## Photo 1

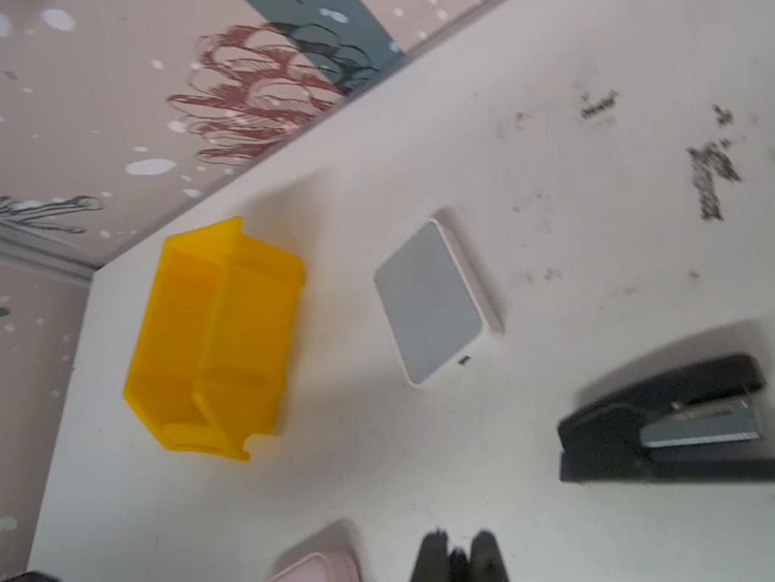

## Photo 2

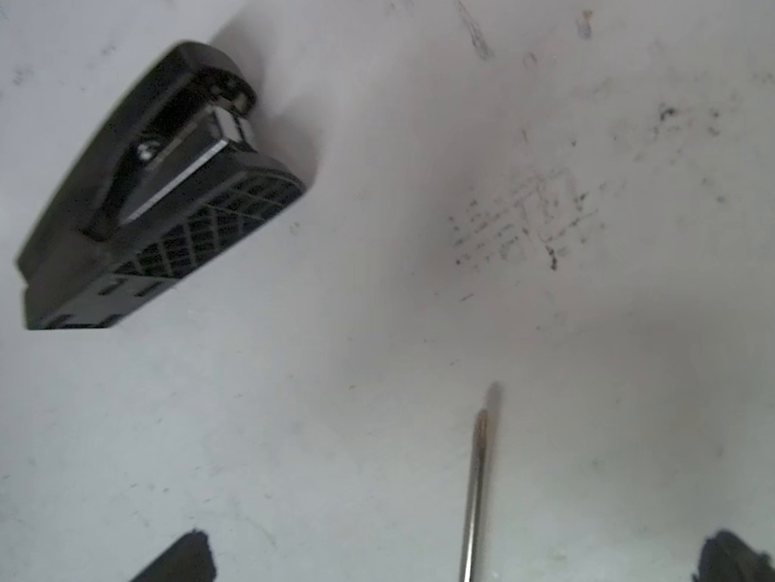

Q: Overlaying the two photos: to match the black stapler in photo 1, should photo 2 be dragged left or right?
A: Right.
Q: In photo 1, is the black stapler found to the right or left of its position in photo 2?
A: Right.
